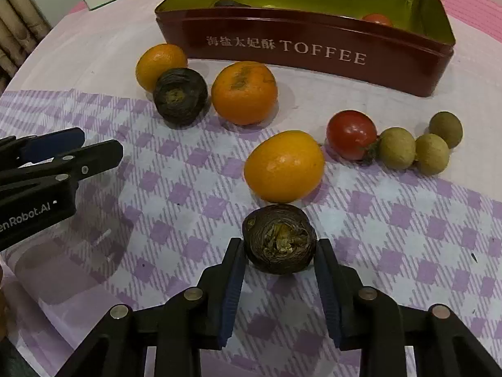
**Question:** After turning the picture upside down, would the orange at pixel <284, 165> end up nearer the bottom edge than the small dark wrinkled fruit at pixel <279, 238>?
**Answer:** yes

**Question:** If paint floods the photo upward from the bottom, does the small dark wrinkled fruit at pixel <279, 238> stay clear of it longer than the orange at pixel <284, 165>?
**Answer:** no

**Question:** Would the centre of the photo get closer to the red tomato at pixel <350, 134> if the red tomato at pixel <350, 134> were nudged slightly rightward?
**Answer:** no

